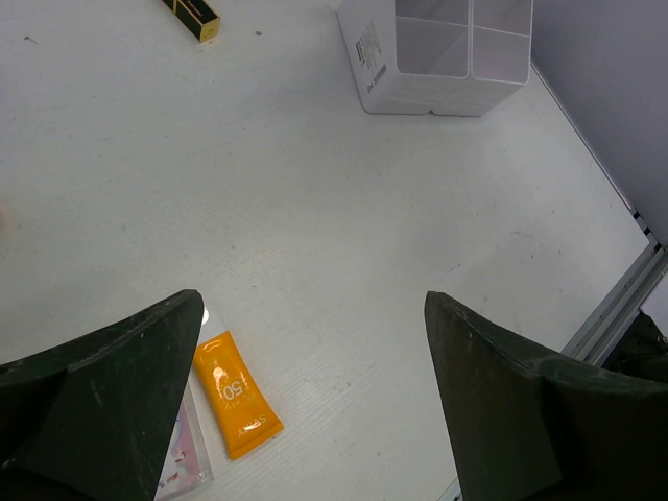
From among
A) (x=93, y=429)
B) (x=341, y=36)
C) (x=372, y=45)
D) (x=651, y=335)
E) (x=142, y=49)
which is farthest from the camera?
(x=651, y=335)

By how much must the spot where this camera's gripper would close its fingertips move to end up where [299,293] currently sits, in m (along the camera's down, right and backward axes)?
(0.019, -0.019, -0.221)

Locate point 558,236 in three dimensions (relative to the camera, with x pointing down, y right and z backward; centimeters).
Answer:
(-2.3, 30.2, -52.7)

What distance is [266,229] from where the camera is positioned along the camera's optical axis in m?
0.374

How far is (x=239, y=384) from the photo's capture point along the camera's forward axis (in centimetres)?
31.3

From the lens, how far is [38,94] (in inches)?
12.96

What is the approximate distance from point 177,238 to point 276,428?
173 millimetres

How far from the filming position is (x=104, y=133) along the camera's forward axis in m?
0.342

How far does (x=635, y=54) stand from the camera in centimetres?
56.3

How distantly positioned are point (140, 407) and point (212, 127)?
32.4cm

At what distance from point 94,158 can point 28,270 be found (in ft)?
0.335

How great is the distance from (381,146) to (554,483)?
41.6 cm

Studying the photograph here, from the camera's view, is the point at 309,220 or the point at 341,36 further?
the point at 341,36

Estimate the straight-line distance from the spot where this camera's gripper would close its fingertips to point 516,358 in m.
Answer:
0.079

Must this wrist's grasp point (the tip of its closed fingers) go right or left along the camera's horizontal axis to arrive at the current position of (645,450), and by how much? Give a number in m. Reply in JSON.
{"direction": "right", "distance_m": 0.045}

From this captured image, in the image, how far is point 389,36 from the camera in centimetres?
39.3

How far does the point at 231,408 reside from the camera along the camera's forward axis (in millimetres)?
307

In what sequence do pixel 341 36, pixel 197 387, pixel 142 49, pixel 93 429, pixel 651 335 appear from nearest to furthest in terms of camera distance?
pixel 93 429, pixel 197 387, pixel 142 49, pixel 341 36, pixel 651 335

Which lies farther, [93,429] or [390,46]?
[390,46]

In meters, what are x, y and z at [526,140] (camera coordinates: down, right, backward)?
(-0.156, 0.274, -0.556)

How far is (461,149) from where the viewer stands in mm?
502

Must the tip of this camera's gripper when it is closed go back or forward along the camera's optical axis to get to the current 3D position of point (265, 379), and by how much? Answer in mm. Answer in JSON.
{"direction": "forward", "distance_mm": 189}

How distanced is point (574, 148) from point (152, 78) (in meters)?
0.568

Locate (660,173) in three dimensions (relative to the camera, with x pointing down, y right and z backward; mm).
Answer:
(-121, 499, -606)

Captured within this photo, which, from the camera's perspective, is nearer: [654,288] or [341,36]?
[341,36]

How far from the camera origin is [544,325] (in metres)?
0.475

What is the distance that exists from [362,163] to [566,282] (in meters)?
0.302
